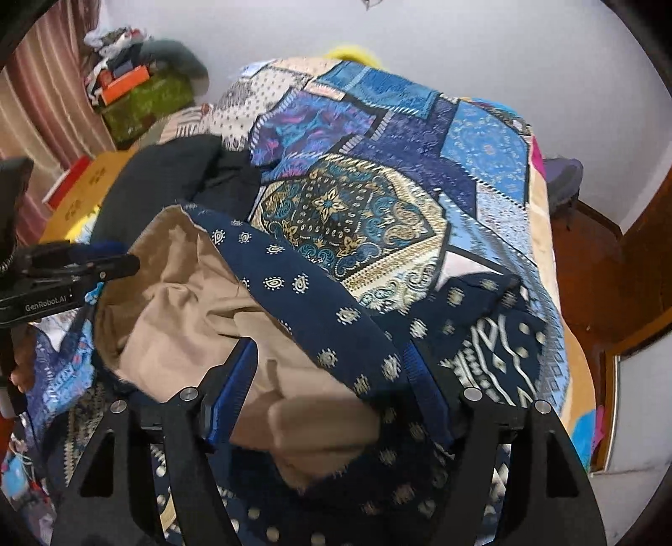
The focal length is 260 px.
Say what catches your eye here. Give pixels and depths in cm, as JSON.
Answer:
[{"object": "blue patchwork cover", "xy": [378, 168], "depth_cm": 27.6}]

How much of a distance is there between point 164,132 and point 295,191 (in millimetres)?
879

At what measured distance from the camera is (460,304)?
5.59 inches

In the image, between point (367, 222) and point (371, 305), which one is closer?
point (371, 305)

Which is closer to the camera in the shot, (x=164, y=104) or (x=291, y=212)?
(x=291, y=212)

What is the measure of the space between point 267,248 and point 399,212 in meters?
0.140

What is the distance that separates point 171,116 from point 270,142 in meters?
0.781

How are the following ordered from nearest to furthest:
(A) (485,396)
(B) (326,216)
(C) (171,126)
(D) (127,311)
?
(A) (485,396)
(D) (127,311)
(B) (326,216)
(C) (171,126)

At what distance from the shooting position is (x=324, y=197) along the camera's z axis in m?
0.258

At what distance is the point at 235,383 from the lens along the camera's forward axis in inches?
3.20

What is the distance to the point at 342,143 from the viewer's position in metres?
0.315

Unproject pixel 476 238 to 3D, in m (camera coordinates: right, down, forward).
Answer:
(0.145, -0.038, 0.222)

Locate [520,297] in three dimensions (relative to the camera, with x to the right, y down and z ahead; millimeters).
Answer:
(139, 15, 149)

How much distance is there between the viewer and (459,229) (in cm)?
22.2

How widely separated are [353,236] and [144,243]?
0.615ft

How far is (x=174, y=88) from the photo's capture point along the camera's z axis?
3.307ft

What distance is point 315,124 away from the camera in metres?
0.394

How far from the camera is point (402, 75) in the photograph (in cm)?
91.8
